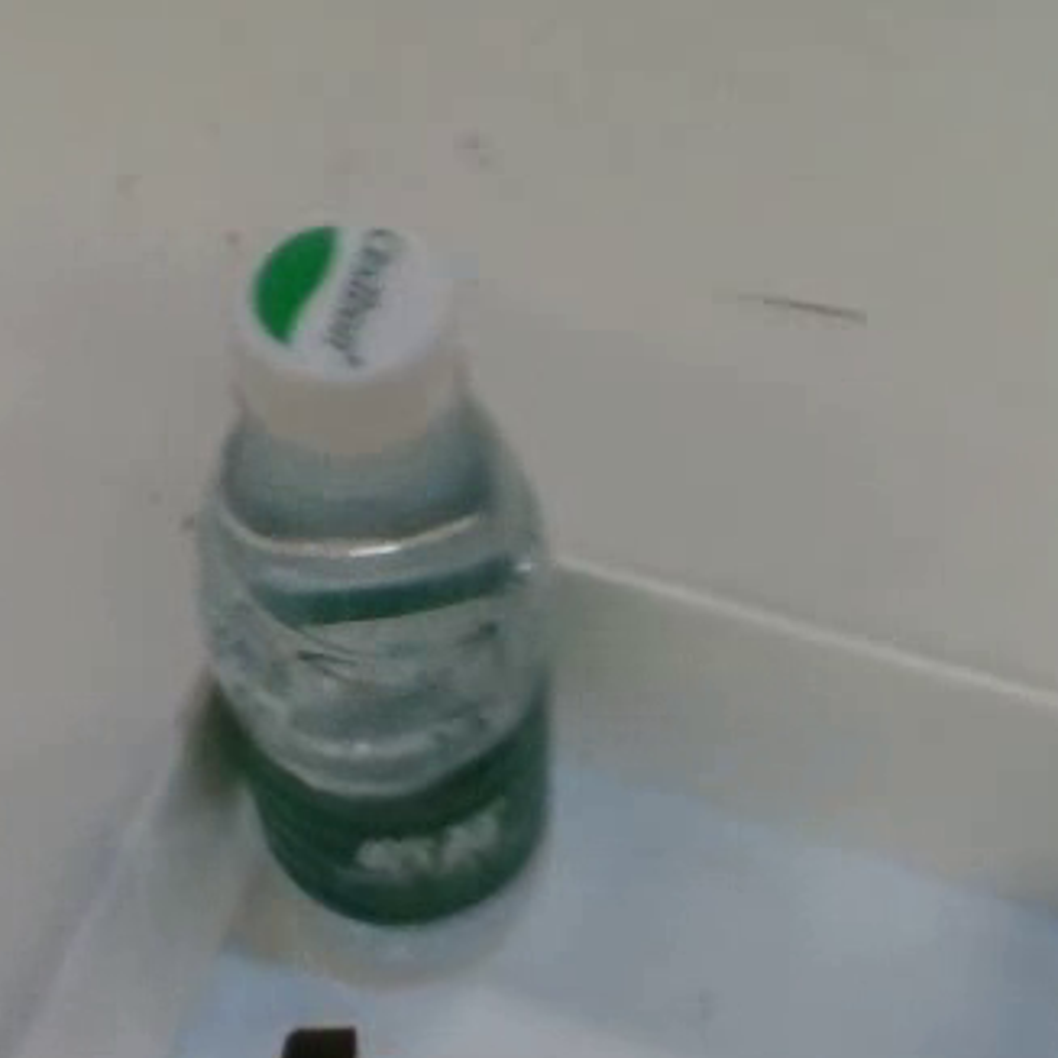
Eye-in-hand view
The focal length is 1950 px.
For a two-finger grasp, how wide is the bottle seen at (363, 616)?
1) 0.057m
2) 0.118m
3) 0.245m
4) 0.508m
1) 0.057m
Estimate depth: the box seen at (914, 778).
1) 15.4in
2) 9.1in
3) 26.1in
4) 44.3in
1) 15.4in
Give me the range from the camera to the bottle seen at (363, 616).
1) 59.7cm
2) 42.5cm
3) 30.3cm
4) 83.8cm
3) 30.3cm
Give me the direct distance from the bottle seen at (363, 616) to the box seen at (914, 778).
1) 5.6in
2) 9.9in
1) 5.6in
